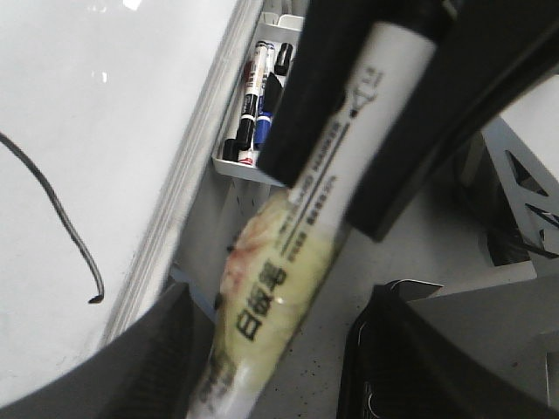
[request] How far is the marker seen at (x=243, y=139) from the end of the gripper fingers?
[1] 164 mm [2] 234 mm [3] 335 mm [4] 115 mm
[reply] 3
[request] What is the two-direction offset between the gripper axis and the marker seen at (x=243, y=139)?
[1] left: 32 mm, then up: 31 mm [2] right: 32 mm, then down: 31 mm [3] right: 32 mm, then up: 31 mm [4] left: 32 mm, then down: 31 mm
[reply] 4
